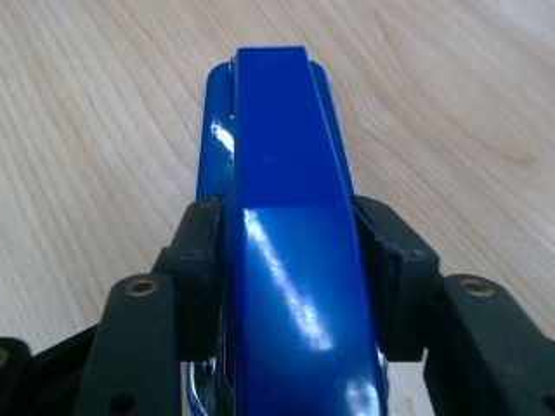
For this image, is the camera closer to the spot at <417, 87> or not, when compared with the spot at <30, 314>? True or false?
False.
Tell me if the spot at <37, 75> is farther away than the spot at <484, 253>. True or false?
True.
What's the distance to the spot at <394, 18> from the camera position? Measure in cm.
It's about 18.1 cm away.
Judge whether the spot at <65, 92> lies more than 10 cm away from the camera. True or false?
True.
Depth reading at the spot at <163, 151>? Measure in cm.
About 14.5 cm from the camera.
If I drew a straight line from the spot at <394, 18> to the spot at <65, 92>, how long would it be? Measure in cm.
My estimate is 15.4 cm.
